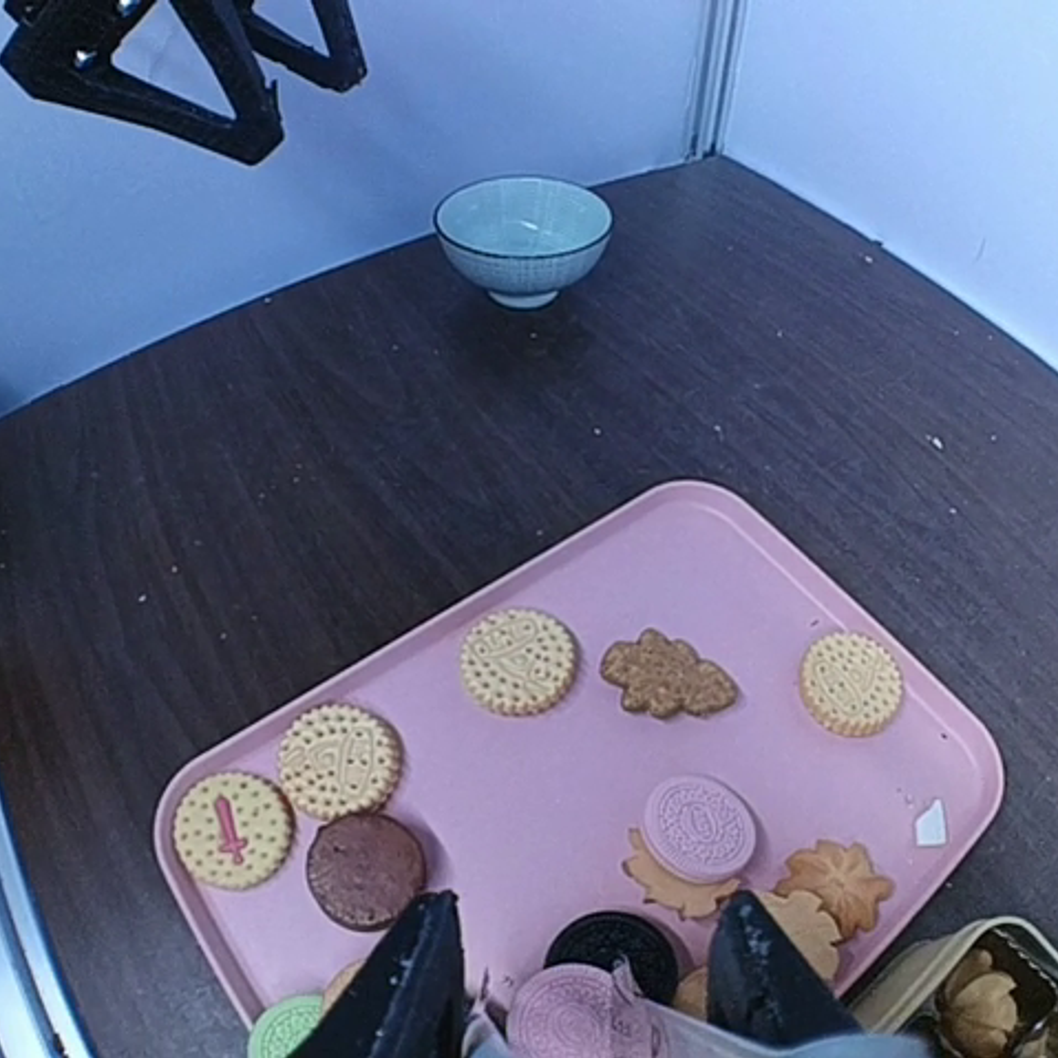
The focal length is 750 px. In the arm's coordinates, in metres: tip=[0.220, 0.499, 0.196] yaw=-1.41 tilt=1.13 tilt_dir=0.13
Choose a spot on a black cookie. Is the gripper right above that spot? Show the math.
Black cookie: at (593, 939)
Spot straight below the gripper: (558, 1005)
Error right in the picture ≈ 0.012 m
Error up in the picture ≈ 0.024 m
Picture right, in the arm's axes = (cos(yaw), sin(yaw)) = (cos(-1.41), sin(-1.41)) = (0.160, -0.987)
Picture up, in the arm's axes = (-sin(yaw), cos(yaw)) = (0.987, 0.160)
Move = error right × picture right + error up × picture up = 0.012 × (0.160, -0.987) + 0.024 × (0.987, 0.160) = (0.026, -0.008) m
Target = tip + move = (0.220, 0.499) + (0.026, -0.008) = (0.246, 0.491) m
Length of the move = √(0.026² + (-0.008)²) = 0.027 m
Lined up (within 0.02 m)? 0.027 ≥ 0.02, so no
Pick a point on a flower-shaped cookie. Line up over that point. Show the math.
Flower-shaped cookie: at (838, 873)
Spot straight below the gripper: (558, 1005)
Error right in the picture ≈ 0.107 m
Error up in the picture ≈ 0.046 m
Picture right, in the arm's axes = (cos(yaw), sin(yaw)) = (cos(-1.41), sin(-1.41)) = (0.160, -0.987)
Picture up, in the arm's axes = (-sin(yaw), cos(yaw)) = (0.987, 0.160)
Move = error right × picture right + error up × picture up = 0.107 × (0.160, -0.987) + 0.046 × (0.987, 0.160) = (0.063, -0.098) m
Target = tip + move = (0.220, 0.499) + (0.063, -0.098) = (0.283, 0.401) m
Length of the move = √(0.063² + (-0.098)²) = 0.117 m
Lined up before moving (within 0.02 m)? 0.117 ≥ 0.02, so no
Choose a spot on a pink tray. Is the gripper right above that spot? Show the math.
Pink tray: at (524, 807)
Spot straight below the gripper: (558, 1005)
Error right in the picture ≈ -0.013 m
Error up in the picture ≈ 0.078 m
Picture right, in the arm's axes = (cos(yaw), sin(yaw)) = (cos(-1.41), sin(-1.41)) = (0.160, -0.987)
Picture up, in the arm's axes = (-sin(yaw), cos(yaw)) = (0.987, 0.160)
Move = error right × picture right + error up × picture up = -0.013 × (0.160, -0.987) + 0.078 × (0.987, 0.160) = (0.075, 0.025) m
Target = tip + move = (0.220, 0.499) + (0.075, 0.025) = (0.295, 0.524) m
Length of the move = √(0.075² + 0.025²) = 0.079 m
Lined up (within 0.02 m)? 0.079 ≥ 0.02, so no
